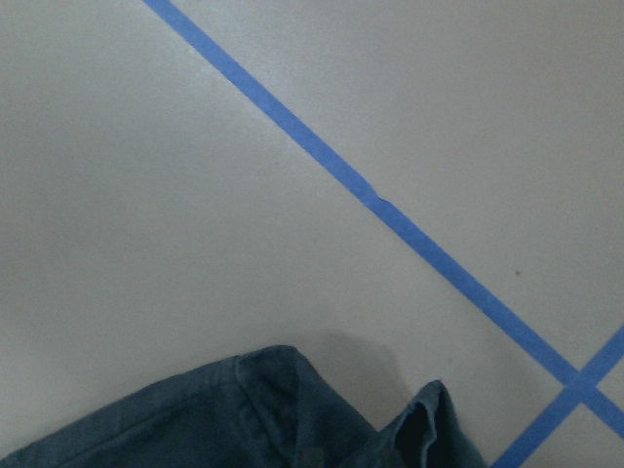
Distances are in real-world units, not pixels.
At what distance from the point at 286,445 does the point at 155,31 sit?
234 millimetres

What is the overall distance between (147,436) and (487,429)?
0.170 meters

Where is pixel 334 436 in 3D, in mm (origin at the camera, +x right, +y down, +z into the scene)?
(11, 100, 222)

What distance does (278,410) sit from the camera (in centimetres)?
22.5

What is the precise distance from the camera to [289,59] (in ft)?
0.807

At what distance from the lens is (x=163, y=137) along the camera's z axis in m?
0.249

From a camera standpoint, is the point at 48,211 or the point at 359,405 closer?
the point at 359,405

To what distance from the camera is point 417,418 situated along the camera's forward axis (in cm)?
21.8

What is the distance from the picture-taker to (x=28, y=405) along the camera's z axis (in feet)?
0.799

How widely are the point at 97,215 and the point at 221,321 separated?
91 millimetres

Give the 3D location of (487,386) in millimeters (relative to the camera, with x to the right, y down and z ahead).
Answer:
(86, 76, 223)

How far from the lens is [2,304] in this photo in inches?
9.80

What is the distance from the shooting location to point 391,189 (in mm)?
236

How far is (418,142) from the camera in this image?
236mm

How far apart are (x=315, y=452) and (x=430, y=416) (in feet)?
0.193

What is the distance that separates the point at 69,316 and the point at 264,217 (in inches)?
4.70

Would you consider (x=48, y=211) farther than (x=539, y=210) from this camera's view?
Yes

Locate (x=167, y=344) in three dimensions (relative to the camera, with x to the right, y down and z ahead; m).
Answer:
(-0.077, 0.059, 0.239)

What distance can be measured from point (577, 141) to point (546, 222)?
44 mm

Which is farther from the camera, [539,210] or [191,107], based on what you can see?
[191,107]

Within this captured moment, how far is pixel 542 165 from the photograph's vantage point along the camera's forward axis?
0.750ft
